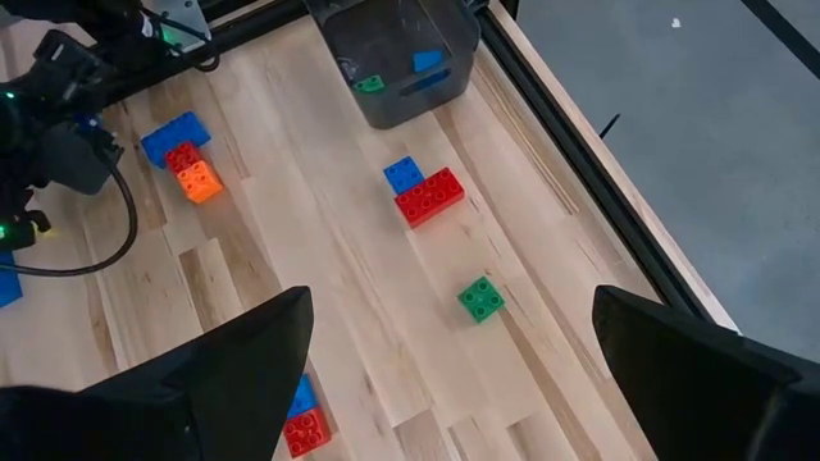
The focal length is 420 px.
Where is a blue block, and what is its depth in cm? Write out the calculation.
Location: (183, 129)
Edges: (147, 156), (201, 124)
Size in pixels = sqrt((201 - 147)**2 + (156 - 124)**2) = 63 px
Physical size ~ 6.7 cm
Depth = focal length * physical size / size in pixels = 420 * 6.7 / 63 = 44.7 cm
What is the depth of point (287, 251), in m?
0.427
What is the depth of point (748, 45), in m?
1.434
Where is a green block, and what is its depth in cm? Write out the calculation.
Location: (479, 299)
Edges: (471, 286), (492, 313)
Size in pixels = sqrt((492 - 471)**2 + (313 - 286)**2) = 34 px
Physical size ~ 3.1 cm
Depth = focal length * physical size / size in pixels = 420 * 3.1 / 34 = 38.3 cm
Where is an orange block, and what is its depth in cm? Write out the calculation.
Location: (197, 178)
Edges: (190, 167), (209, 197)
Size in pixels = sqrt((209 - 190)**2 + (197 - 167)**2) = 36 px
Physical size ~ 3.8 cm
Depth = focal length * physical size / size in pixels = 420 * 3.8 / 36 = 44.3 cm
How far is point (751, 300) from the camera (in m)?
1.189
